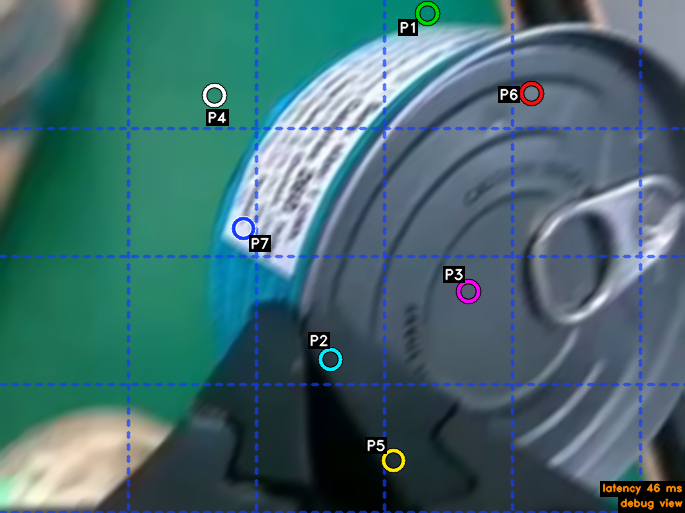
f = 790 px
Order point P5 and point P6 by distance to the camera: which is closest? Point P5.
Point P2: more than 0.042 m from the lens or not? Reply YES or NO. YES.
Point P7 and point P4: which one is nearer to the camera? Point P7.
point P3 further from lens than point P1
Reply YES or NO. NO.
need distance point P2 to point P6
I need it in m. 0.062 m.
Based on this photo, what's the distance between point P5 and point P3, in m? 0.069 m.
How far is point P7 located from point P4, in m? 0.207 m.
